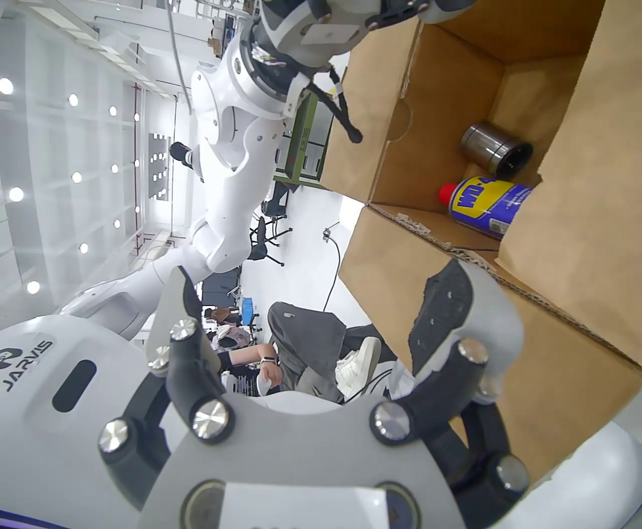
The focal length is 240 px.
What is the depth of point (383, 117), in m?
0.31
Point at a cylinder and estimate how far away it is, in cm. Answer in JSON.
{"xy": [491, 148], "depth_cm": 27.6}
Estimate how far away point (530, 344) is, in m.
0.15
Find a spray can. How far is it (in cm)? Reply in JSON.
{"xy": [487, 204], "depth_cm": 26.7}
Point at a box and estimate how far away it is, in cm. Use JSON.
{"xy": [511, 63], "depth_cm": 28.9}
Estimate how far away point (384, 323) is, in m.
0.28
